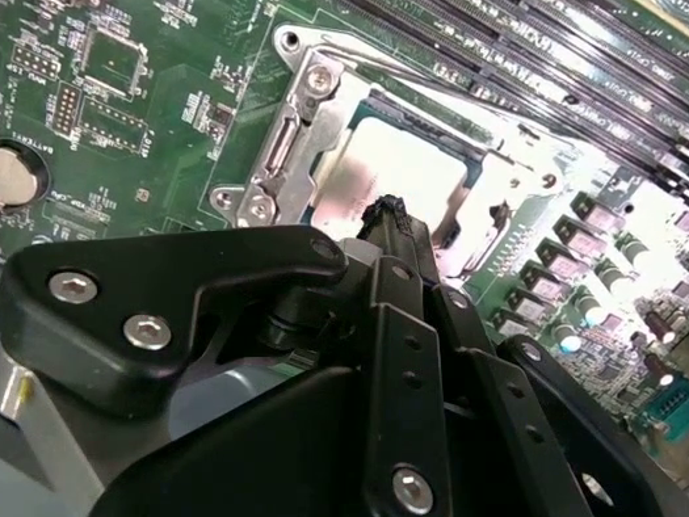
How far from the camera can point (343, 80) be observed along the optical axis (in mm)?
156

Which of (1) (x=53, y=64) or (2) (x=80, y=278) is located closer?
(2) (x=80, y=278)

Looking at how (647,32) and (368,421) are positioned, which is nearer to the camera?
(368,421)

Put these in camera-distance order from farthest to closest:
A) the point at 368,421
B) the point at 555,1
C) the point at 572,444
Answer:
the point at 555,1, the point at 572,444, the point at 368,421

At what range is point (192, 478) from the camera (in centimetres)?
6.1

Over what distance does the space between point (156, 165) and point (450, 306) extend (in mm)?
111

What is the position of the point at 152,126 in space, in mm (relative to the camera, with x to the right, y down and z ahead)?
(-62, -43, 170)

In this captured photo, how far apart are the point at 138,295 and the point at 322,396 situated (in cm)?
3.2

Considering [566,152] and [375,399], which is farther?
[566,152]

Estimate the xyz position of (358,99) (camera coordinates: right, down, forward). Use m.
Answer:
(0.004, -0.048, 0.157)

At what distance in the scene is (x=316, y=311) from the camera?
11.4 cm

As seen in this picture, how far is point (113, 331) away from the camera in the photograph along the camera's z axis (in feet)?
0.232

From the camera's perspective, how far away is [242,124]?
16.9 cm

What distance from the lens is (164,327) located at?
2.97 inches

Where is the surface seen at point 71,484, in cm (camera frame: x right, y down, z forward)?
(-3.6, 3.0, 6.9)

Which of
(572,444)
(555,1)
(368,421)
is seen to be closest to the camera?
(368,421)

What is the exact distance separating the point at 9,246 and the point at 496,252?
17.9cm

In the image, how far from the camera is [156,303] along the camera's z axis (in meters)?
0.079

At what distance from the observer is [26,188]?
0.175 m

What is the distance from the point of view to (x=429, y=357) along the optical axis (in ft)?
0.303

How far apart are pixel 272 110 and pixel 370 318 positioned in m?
0.092

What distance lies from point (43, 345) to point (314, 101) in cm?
11.4

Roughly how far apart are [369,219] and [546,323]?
9.1 cm
